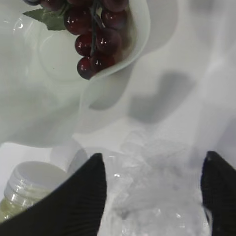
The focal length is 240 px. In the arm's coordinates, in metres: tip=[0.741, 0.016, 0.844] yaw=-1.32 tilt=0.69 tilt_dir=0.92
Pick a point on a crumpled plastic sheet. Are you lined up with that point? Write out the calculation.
Crumpled plastic sheet: pixel (153, 197)
Going straight down, the gripper lands at: (184, 151)
Error right in the picture ≈ -0.024 m
Error up in the picture ≈ -0.032 m
Picture right, in the arm's axes = (cos(yaw), sin(yaw)) = (cos(-1.32), sin(-1.32)) = (0.248, -0.969)
Picture up, in the arm's axes = (-sin(yaw), cos(yaw)) = (0.969, 0.248)
Move = error right × picture right + error up × picture up = -0.024 × (0.248, -0.969) + (-0.032) × (0.969, 0.248) = (-0.037, 0.015) m
Goal = tip + move = (0.741, 0.016) + (-0.037, 0.015) = (0.704, 0.031) m
Distance to move = √((-0.037)² + 0.015²) = 0.040 m
Lined up (within 0.02 m)? 0.040 ≥ 0.02, so no
